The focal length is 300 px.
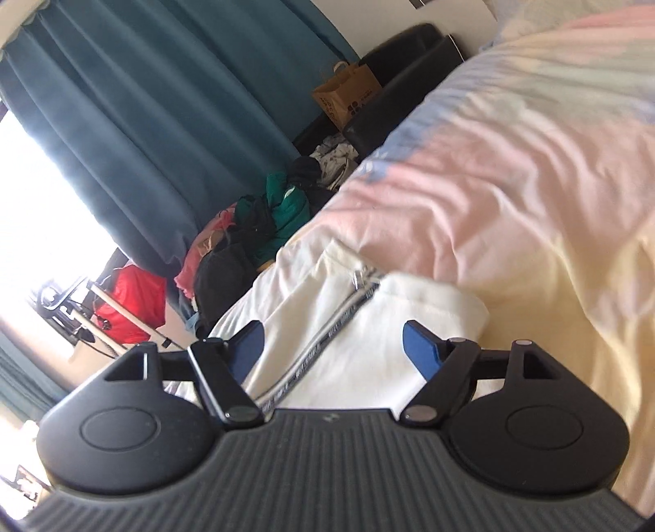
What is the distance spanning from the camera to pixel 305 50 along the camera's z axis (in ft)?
4.379

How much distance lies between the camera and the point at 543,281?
0.195 m

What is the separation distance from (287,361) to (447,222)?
227mm

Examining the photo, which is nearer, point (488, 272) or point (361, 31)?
point (488, 272)

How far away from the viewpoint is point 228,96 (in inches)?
48.53

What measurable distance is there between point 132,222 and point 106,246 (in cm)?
35.6

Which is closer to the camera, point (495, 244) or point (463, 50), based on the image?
point (495, 244)

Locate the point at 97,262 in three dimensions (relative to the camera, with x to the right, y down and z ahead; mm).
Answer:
(-1271, 49, 1283)

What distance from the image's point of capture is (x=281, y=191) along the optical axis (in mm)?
1031

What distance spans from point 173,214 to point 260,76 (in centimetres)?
77.8

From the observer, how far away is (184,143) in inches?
47.46

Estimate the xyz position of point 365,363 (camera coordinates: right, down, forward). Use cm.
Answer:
(2.9, 9.8, 25.7)

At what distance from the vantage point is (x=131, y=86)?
1.021m

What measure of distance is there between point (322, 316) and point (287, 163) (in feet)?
3.821

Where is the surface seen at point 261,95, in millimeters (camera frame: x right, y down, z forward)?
(-346, -760, 1305)

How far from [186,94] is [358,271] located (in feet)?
4.279

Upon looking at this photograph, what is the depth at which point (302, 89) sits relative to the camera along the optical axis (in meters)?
1.379

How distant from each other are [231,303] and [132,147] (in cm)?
88.4

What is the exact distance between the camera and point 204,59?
112.5 cm

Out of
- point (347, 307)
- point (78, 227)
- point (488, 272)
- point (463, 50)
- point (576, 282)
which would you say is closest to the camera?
point (576, 282)

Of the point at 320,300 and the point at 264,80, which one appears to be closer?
the point at 320,300

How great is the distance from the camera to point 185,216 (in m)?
1.249

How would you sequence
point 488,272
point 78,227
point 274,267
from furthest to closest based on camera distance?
1. point 78,227
2. point 274,267
3. point 488,272
